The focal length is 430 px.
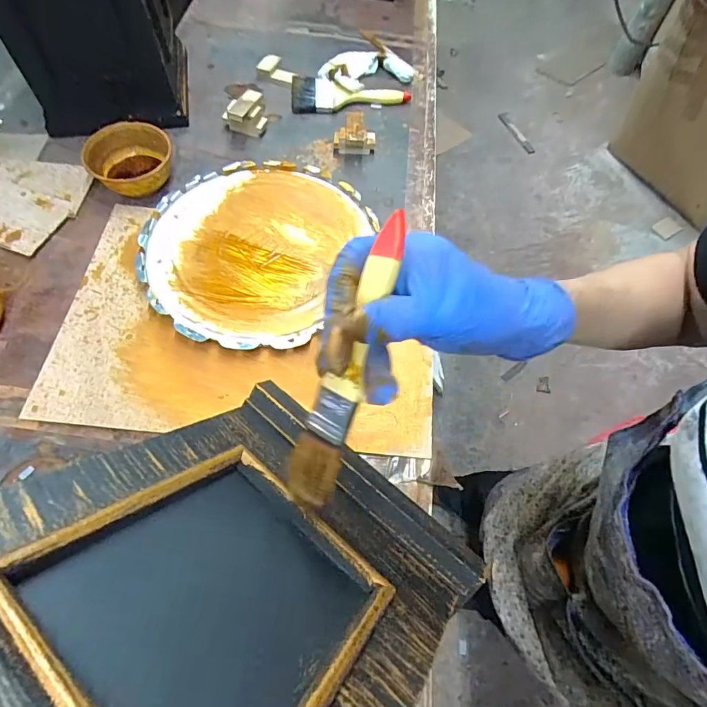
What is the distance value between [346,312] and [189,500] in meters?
0.129

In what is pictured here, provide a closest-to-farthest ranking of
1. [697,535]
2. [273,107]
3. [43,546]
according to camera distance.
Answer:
[43,546] → [697,535] → [273,107]

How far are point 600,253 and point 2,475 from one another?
64.94 inches

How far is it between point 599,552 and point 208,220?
57.3cm

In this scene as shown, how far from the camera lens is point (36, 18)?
0.530 m

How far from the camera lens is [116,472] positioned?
0.710 feet

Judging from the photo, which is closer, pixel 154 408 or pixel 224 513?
pixel 224 513

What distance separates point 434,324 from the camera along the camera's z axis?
0.208 meters

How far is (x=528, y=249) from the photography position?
1.484 metres

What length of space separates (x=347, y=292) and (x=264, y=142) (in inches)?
22.53

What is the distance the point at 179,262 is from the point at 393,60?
1.811 feet

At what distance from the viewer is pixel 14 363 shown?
0.496m

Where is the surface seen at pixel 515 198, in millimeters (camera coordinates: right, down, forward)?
(597, -572, 1592)

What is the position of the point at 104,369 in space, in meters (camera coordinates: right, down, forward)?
(-0.284, 0.018, 0.491)

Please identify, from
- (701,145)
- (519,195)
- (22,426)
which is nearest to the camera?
(22,426)

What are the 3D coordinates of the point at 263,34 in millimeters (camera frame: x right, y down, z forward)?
(-169, -602, 811)

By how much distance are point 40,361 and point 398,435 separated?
42.1 centimetres

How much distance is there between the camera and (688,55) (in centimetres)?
103.9

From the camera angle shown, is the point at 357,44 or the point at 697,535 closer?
the point at 697,535

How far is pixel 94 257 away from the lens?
1.855 ft

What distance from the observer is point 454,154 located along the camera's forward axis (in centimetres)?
170.0

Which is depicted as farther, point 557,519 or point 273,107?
point 273,107

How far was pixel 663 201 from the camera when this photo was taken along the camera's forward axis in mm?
1428
